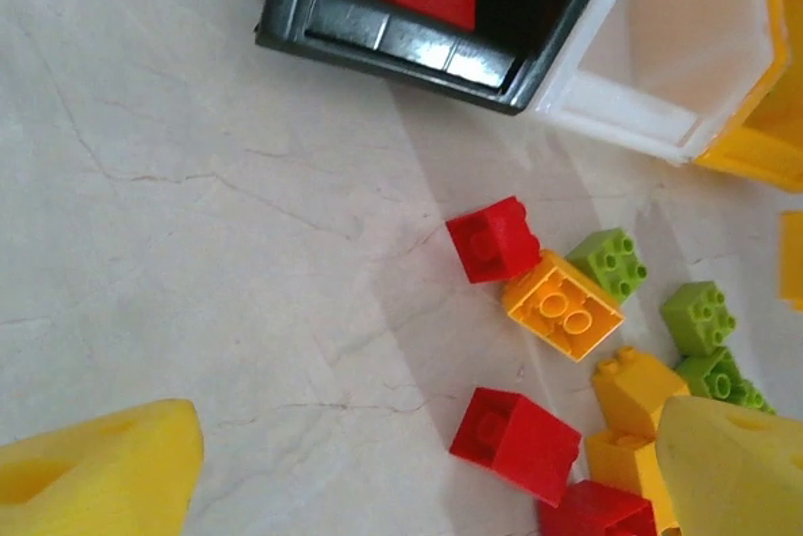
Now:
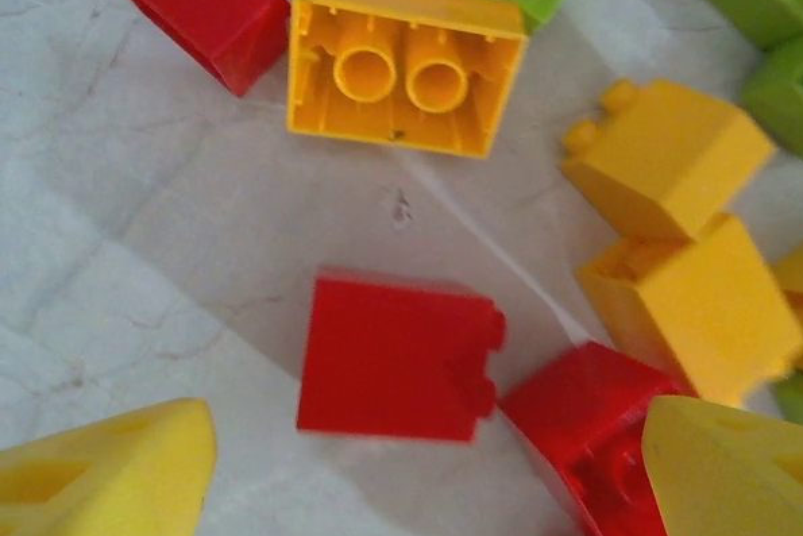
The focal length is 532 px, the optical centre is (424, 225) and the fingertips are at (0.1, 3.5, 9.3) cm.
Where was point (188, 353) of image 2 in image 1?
[402, 411]
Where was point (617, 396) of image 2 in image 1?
[623, 504]
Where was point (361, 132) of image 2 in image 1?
[535, 328]
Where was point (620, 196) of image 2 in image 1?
[625, 405]
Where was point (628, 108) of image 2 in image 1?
[633, 362]
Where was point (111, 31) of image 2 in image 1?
[428, 226]
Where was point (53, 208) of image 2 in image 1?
[371, 303]
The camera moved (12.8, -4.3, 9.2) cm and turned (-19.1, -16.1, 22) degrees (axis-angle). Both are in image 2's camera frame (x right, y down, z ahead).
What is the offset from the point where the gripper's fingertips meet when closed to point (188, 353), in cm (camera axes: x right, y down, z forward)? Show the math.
In image 1: (402, 411)
Lens distortion: small
With the camera's turn undone = (402, 411) rotated by (19.1, 16.1, -22) degrees = (586, 199)
Shift in x = 586 - 188 = 398 px
Pixels from centre = 586 - 424 = 162 px
Depth = (focal length * move right - pixels from centre * move ahead) / shift = (532 * 12.8 - 162 * 9.2) / 398 = (6809.6 - 1490.4) / 398 = 5319.2 / 398 = 13.4 cm
Right of the camera = (x - centre x) * depth / focal length = (188 - 424) * 13.4 / 532 = -5.9 cm
Down from the camera = (y - centre y) * depth / focal length = (353 - 225) * 13.4 / 532 = 3.2 cm
Offset = (right, down, depth) - fingertips = (-5.9, 3.2, 13.4) - (0.1, 3.5, 9.3) = (-6.0, -0.3, 4.1) cm
Is that point where the fingertips would close? no
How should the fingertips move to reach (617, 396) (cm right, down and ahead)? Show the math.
In image 1: (623, 504)
Lens distortion: small
With the camera's turn undone = (623, 504) rotated by (19.1, 16.1, -22) degrees = (857, 209)
Shift in x = 857 - 617 = 240 px
Pixels from centre = 857 - 424 = 433 px
Depth = (focal length * move right - pixels from centre * move ahead) / shift = (532 * 12.8 - 433 * 9.2) / 240 = (6809.6 - 3983.6) / 240 = 2826 / 240 = 11.8 cm
Right of the camera = (x - centre x) * depth / focal length = (617 - 424) * 11.8 / 532 = 4.3 cm
Down from the camera = (y - centre y) * depth / focal length = (396 - 225) * 11.8 / 532 = 3.8 cm
Offset = (right, down, depth) - fingertips = (4.3, 3.8, 11.8) - (0.1, 3.5, 9.3) = (4.2, 0.3, 2.5) cm
Is that point where the fingertips would close? no
